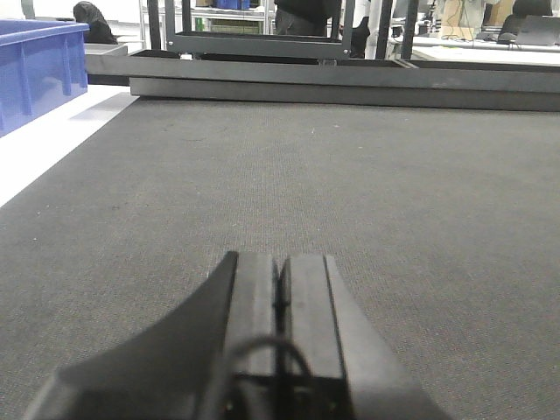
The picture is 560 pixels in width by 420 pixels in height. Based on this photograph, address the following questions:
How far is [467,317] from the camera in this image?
32.6cm

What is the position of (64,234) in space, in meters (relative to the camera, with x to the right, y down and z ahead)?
(-0.200, 0.042, 0.422)

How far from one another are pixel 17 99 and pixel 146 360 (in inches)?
32.42

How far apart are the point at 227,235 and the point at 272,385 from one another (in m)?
0.353

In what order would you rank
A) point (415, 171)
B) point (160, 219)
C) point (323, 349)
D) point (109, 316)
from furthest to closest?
point (415, 171)
point (160, 219)
point (109, 316)
point (323, 349)

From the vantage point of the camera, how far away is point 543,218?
491mm

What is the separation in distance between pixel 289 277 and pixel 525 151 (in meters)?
0.744

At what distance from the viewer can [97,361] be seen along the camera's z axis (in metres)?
0.070

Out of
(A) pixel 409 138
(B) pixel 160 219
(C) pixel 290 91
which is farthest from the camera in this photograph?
(C) pixel 290 91

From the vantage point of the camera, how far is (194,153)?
655mm

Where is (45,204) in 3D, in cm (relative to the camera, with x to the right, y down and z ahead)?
(-24.8, 1.5, 48.0)

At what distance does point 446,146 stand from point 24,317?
647 millimetres

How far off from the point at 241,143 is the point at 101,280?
39.0 cm

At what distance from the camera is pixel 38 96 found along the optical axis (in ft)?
2.683

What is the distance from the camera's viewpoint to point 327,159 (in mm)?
646

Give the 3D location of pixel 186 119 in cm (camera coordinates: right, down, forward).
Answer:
(-15.9, -13.7, 82.7)

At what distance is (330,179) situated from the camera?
0.571 metres

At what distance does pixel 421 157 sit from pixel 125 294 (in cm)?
49.7

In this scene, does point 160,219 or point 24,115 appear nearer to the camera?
point 160,219

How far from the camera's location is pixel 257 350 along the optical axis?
0.079 metres

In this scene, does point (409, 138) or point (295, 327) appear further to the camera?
point (409, 138)

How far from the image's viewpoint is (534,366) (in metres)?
0.284

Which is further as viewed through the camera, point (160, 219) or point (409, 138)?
point (409, 138)
